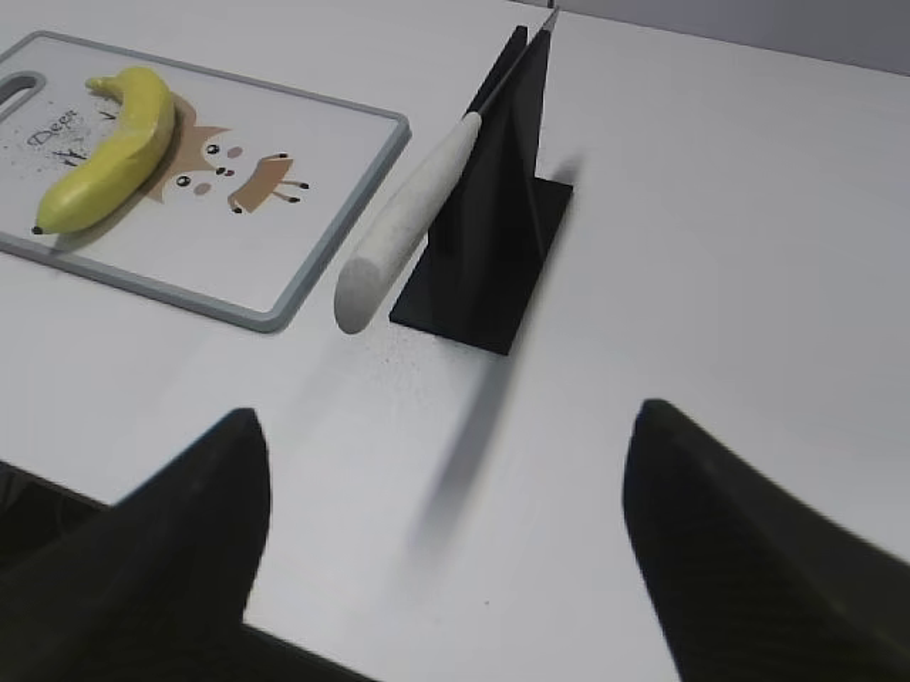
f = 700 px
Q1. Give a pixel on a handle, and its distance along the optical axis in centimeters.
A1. (x=404, y=235), 27.5 cm

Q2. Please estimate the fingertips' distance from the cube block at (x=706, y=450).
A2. No cube block in view

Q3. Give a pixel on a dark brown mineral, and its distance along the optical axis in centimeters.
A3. No dark brown mineral visible

